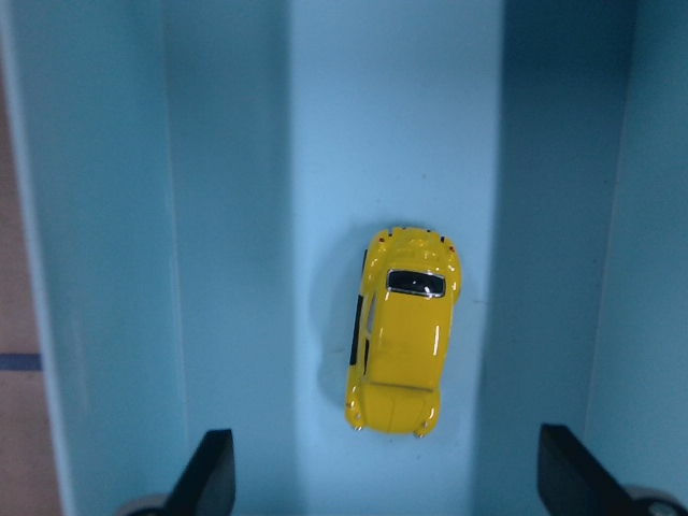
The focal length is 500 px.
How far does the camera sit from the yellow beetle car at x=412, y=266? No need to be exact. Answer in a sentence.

The yellow beetle car at x=412, y=266 appears at a camera distance of 22 centimetres.

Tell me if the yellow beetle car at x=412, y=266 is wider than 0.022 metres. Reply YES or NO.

YES.

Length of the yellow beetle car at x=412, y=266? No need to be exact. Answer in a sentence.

The true length of the yellow beetle car at x=412, y=266, not its pixel size, is 10 centimetres.

